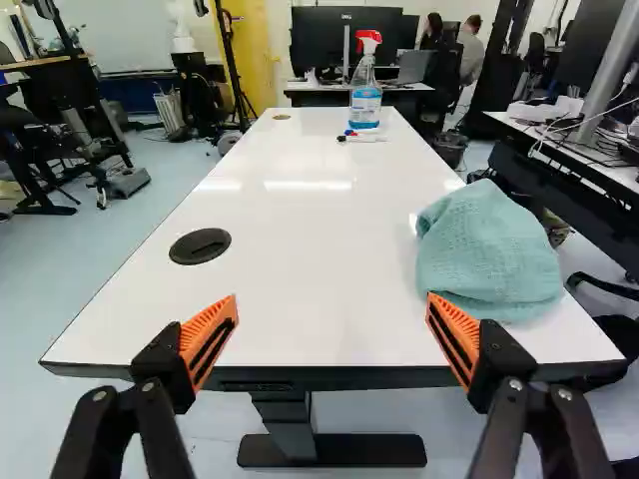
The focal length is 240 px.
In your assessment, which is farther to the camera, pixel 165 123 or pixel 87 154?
pixel 165 123

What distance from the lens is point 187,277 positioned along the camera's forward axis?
0.32m

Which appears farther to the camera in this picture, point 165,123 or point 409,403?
point 165,123

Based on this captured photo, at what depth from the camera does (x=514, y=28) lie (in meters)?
2.90

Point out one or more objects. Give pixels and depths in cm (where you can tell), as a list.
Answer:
- spray bottle (365, 88): 77.7 cm
- green towel (487, 250): 26.9 cm
- dark round cable cover (200, 246)

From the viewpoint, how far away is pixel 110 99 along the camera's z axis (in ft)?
12.72

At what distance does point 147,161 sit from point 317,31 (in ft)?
7.59

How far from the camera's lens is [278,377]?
236 millimetres

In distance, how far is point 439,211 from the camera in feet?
1.05

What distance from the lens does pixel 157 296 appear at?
29.6 cm

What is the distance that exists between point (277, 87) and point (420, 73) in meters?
3.38

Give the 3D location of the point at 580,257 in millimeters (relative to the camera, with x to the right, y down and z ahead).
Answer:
(1571, 52, 1453)

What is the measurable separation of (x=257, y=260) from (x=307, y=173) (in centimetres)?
30.7

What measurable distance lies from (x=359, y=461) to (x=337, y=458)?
0.07m

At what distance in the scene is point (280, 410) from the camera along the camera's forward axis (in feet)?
1.31

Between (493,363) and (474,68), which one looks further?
(474,68)

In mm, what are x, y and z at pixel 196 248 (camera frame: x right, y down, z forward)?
(-202, -1, 363)

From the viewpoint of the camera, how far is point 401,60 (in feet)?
6.67
